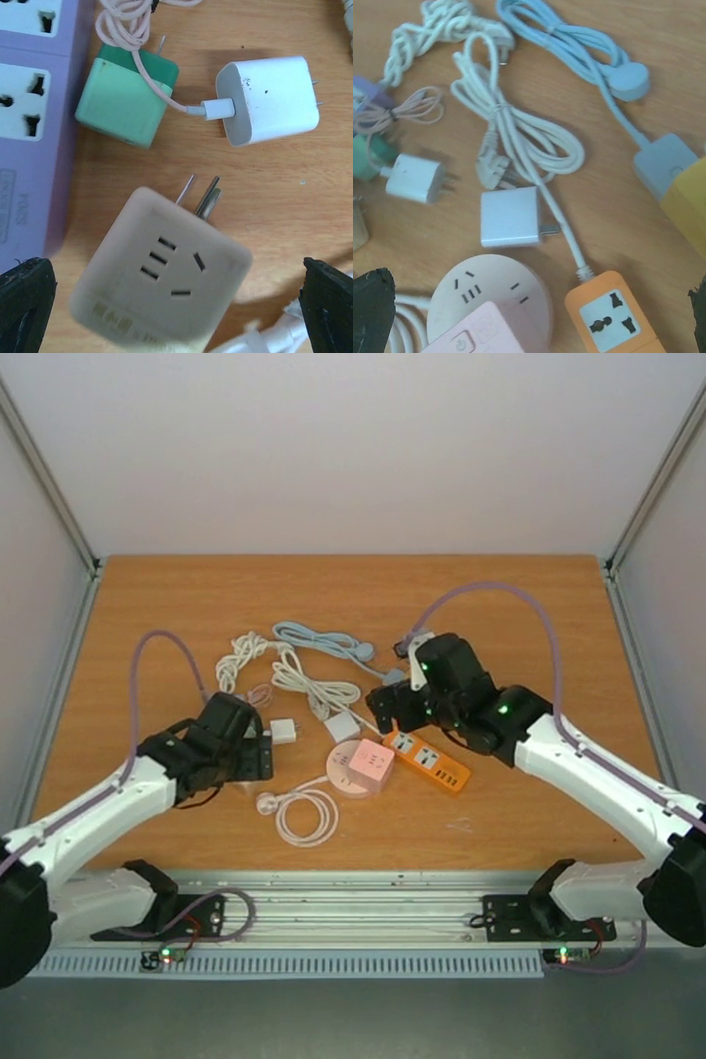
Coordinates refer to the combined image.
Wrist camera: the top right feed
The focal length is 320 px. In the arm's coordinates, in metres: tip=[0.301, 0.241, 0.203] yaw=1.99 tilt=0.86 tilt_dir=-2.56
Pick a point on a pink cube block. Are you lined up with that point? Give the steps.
Pink cube block: pixel (485, 351)
Going straight down, the gripper lands at: (585, 301)
Gap right in the picture ≈ -0.055 m
Gap up in the picture ≈ -0.029 m
Picture right, in the arm's axes = (cos(yaw), sin(yaw)) = (cos(1.99), sin(1.99)) = (-0.407, 0.913)
Picture up, in the arm's axes = (-sin(yaw), cos(yaw)) = (-0.913, -0.407)
Move = gap right × picture right + gap up × picture up = -0.055 × (-0.407, 0.913) + (-0.029) × (-0.913, -0.407) = (0.049, -0.038) m
Goal = tip + move = (0.301, 0.241) + (0.049, -0.038) = (0.350, 0.203) m
Length of the move = √(0.049² + (-0.038)²) = 0.062 m
Lined up (within 0.02 m)? 0.062 ≥ 0.02, so no
